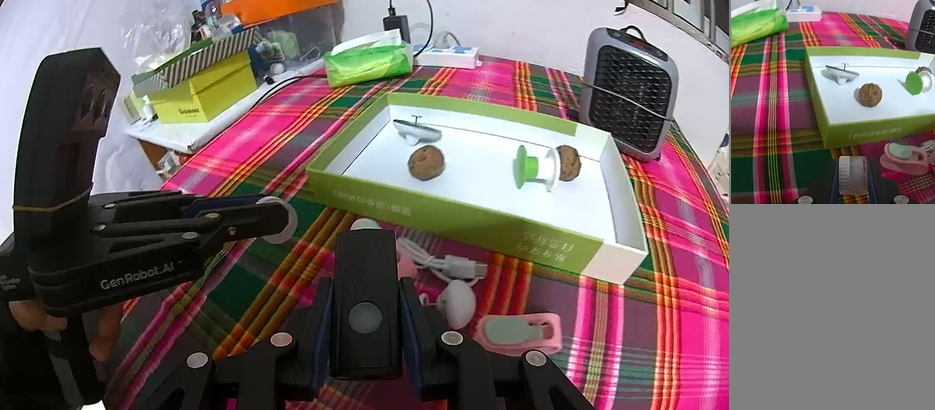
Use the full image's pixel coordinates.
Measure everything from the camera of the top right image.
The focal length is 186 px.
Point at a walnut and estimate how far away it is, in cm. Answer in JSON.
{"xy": [870, 94], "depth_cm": 21.3}
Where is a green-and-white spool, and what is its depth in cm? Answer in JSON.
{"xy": [916, 82], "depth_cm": 25.2}
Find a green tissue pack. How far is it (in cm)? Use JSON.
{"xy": [752, 28], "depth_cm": 28.7}
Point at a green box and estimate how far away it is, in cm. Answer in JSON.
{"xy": [898, 130], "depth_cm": 18.9}
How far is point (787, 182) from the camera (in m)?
0.146
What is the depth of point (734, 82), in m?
0.217
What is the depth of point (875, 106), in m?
0.232
